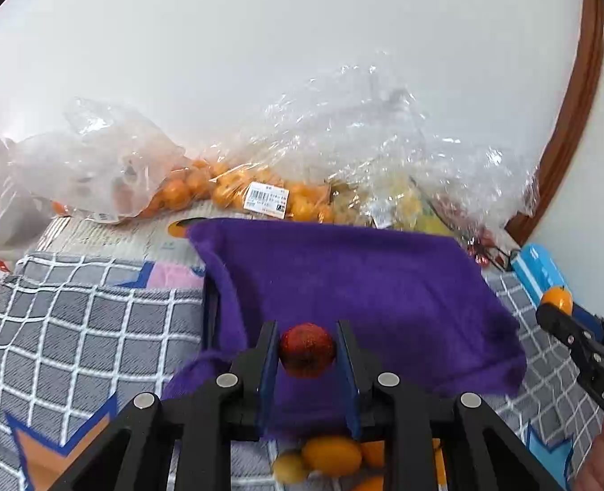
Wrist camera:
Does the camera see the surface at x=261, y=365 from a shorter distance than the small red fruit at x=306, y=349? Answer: Yes
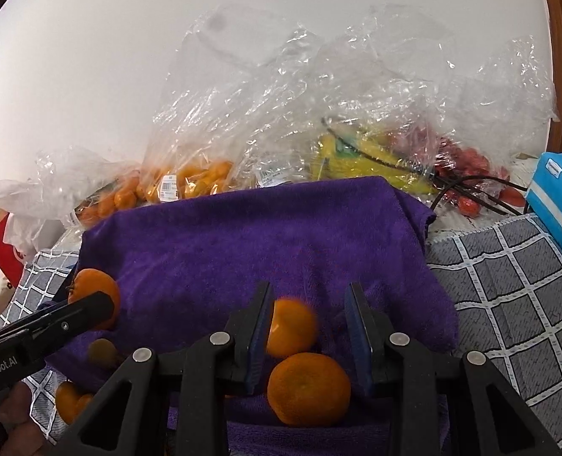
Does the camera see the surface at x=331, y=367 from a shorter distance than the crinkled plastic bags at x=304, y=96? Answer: Yes
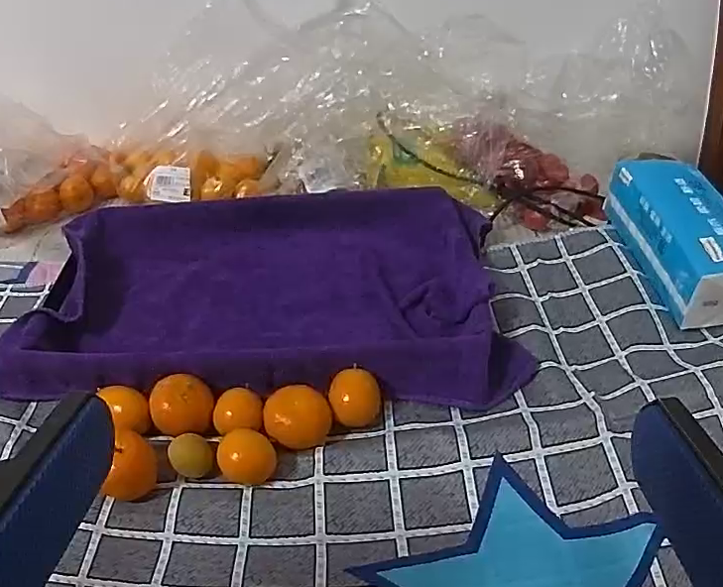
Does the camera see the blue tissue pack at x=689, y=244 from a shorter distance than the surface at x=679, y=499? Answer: No
